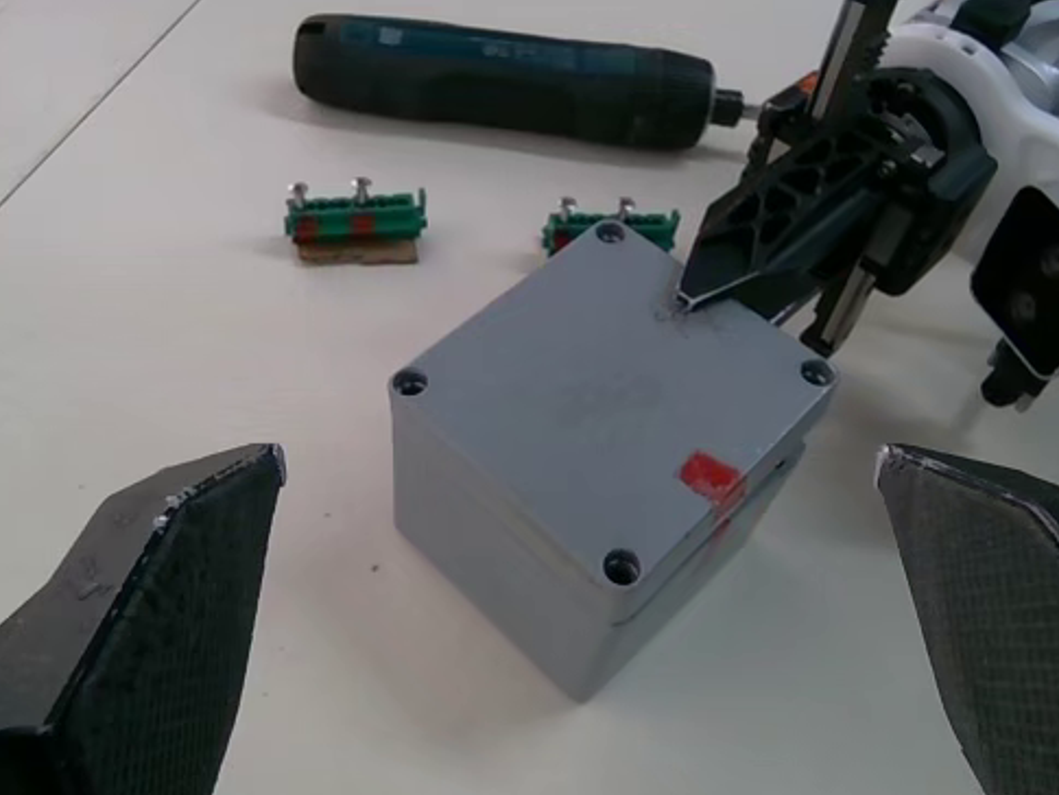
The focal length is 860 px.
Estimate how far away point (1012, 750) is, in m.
0.075
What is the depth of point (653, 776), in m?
0.196
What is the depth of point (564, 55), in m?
0.342
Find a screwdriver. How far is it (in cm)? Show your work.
Position in the image: (370, 64)
Opposite edges: (519, 130), (531, 35)
Size in the image = √((531 - 519)² + (130 - 35)²) = 96 px
Real size ≈ 3.7 cm
Depth = focal length × real size / size in the image = 860 × 3.7 / 96 = 33.1 cm
